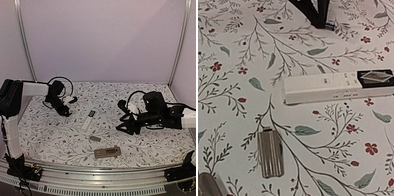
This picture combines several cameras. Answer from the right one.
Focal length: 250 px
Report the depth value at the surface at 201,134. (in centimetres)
The depth is 29.6 cm.

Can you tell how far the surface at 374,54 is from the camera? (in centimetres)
Close to 37.7 cm.

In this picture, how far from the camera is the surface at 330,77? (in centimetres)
Somewhere near 31.6 cm.

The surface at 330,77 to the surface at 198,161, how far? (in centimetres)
Around 19.7 cm.

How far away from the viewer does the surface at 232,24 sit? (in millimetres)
Close to 430 mm.

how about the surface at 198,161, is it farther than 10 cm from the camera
Yep

